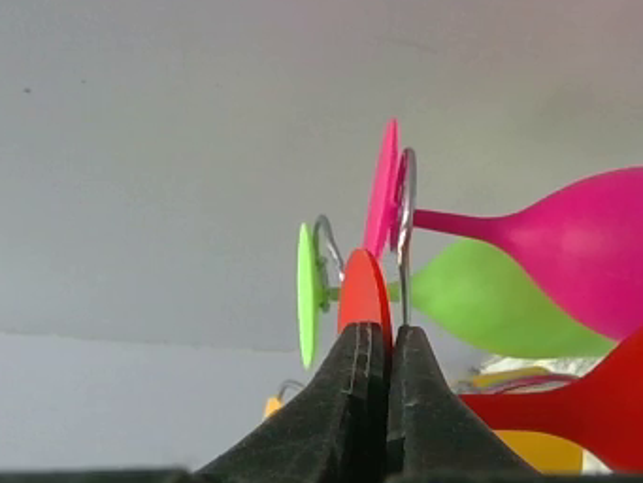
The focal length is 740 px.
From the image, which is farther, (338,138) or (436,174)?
(436,174)

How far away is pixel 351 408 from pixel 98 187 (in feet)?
1.467

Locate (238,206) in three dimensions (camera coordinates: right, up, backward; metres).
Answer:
(-0.058, 0.025, -0.548)

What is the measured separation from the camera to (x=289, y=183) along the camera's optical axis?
512mm

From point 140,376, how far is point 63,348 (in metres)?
0.092

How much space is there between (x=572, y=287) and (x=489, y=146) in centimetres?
18.2

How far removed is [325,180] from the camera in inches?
19.86

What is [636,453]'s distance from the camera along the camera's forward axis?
160mm

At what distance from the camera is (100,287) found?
0.725 m

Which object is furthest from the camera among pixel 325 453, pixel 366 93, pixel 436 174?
pixel 436 174

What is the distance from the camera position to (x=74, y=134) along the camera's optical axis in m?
0.447

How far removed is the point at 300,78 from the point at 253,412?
60.3cm

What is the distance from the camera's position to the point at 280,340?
2.954ft

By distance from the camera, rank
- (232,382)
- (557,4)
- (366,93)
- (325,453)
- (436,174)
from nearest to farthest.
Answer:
(325,453), (557,4), (366,93), (436,174), (232,382)

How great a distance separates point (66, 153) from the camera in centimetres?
46.8

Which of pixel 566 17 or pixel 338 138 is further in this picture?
pixel 338 138

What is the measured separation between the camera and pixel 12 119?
43.0cm

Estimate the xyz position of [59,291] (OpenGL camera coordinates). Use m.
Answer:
(-0.248, -0.048, -0.741)

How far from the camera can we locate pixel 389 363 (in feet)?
0.401

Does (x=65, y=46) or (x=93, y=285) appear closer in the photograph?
(x=65, y=46)

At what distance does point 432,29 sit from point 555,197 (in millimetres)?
113

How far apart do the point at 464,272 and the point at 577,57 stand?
0.408 ft

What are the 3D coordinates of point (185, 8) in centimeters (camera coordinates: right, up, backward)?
(-6.0, 10.5, -34.4)
